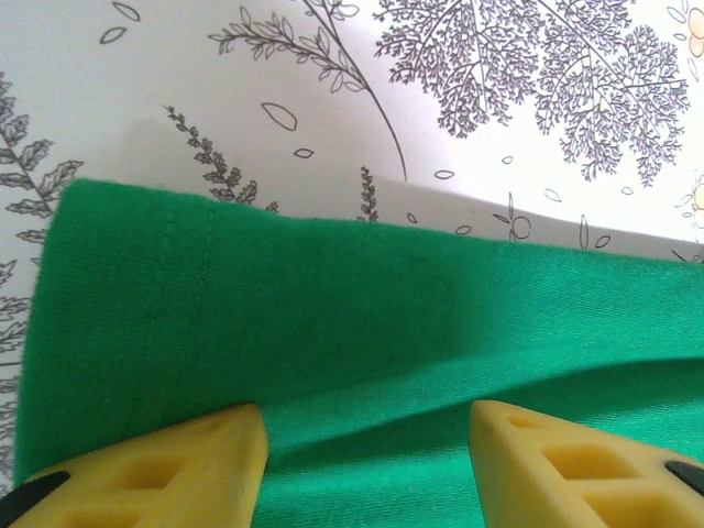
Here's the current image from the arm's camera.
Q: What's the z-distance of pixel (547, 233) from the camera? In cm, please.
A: 12.6
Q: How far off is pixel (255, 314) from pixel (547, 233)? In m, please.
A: 0.089
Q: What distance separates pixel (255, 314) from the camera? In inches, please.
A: 3.2
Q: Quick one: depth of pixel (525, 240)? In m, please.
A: 0.123
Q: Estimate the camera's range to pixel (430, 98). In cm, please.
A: 10.8
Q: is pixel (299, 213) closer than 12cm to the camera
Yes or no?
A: yes
